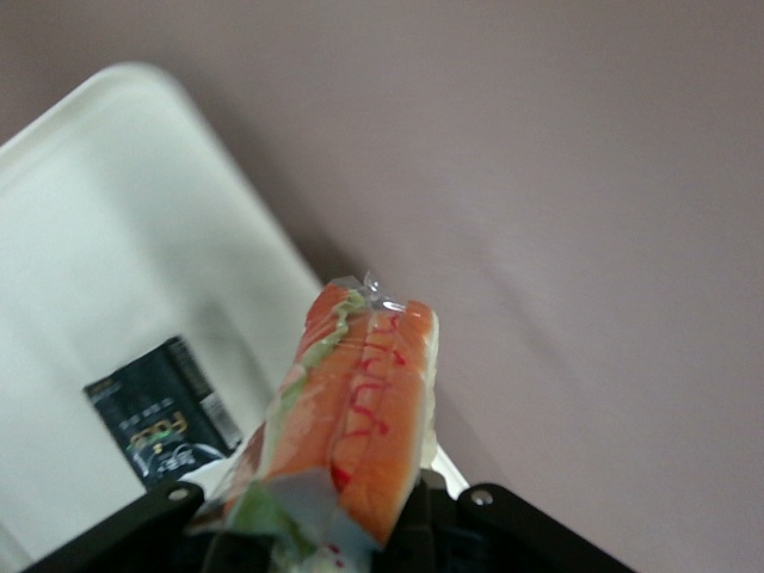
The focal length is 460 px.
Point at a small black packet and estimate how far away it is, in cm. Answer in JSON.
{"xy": [155, 418], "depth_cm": 24.7}
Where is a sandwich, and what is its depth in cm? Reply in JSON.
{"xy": [364, 393], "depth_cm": 11.6}
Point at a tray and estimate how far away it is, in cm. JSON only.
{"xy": [119, 238], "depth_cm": 27.2}
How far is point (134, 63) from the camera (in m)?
0.27
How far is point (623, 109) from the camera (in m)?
0.27
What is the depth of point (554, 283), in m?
0.28
